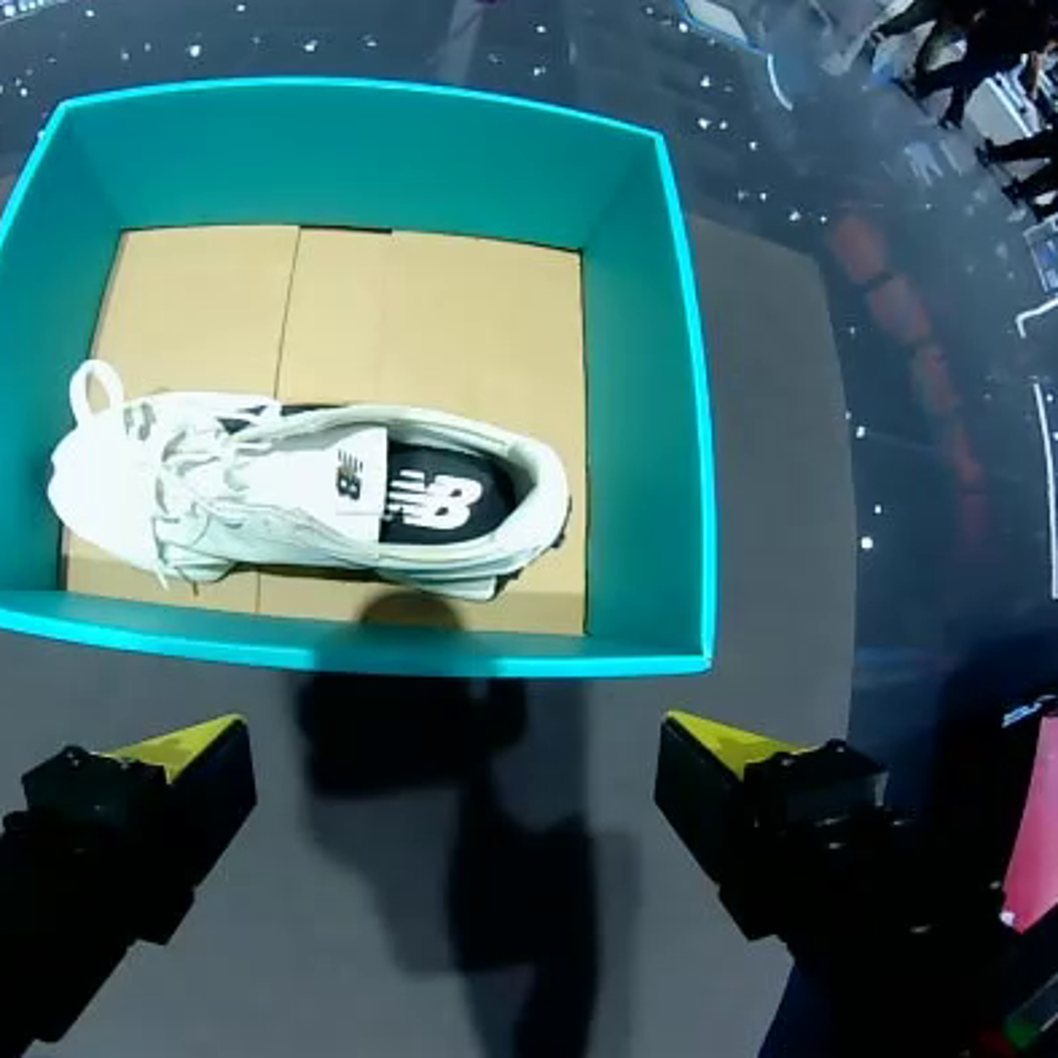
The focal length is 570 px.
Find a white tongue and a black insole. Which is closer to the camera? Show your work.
White tongue: pixel (331, 473), depth ~ 25.3 cm
Black insole: pixel (447, 495), depth ~ 30.5 cm
Depths: 25.3 < 30.5
Closer: white tongue
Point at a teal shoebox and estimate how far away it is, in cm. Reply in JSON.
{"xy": [248, 151], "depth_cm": 28.2}
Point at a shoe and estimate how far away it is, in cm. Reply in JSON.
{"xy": [189, 487], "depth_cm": 24.4}
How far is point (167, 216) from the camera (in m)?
0.332
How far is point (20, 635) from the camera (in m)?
0.307
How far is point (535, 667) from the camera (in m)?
0.216
